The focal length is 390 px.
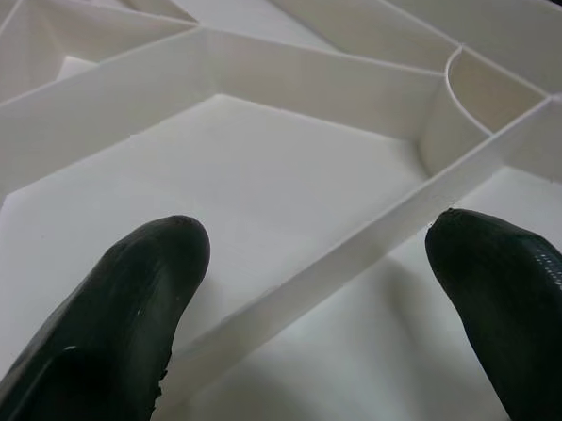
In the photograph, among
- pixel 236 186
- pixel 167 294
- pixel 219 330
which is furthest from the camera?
pixel 236 186

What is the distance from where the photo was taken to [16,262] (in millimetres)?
129

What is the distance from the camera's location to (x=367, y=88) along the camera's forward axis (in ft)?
0.506

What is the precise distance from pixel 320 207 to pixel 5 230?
0.112 metres

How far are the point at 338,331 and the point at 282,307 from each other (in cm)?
1.9

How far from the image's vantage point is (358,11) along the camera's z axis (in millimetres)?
188

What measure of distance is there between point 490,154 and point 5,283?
0.166m

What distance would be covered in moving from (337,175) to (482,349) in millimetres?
85

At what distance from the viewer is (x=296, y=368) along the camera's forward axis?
106 mm

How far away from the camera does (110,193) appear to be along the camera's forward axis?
5.79 inches

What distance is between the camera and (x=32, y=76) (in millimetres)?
174

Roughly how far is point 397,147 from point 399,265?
57 millimetres

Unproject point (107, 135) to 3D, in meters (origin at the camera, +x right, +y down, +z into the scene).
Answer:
(-0.071, -0.031, 0.159)

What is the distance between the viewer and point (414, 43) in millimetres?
171

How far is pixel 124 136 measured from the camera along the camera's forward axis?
0.164m

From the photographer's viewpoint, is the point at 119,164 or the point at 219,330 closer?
the point at 219,330

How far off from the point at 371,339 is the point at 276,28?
0.171 m

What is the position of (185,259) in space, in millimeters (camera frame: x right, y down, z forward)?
(-21, 11, 84)

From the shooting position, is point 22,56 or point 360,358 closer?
point 360,358

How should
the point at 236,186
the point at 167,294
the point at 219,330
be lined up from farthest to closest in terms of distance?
the point at 236,186 > the point at 219,330 > the point at 167,294

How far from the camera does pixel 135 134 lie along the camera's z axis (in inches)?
6.57

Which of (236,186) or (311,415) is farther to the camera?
(236,186)

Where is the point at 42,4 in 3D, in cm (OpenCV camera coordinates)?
(-11.1, -9.6, 17.9)
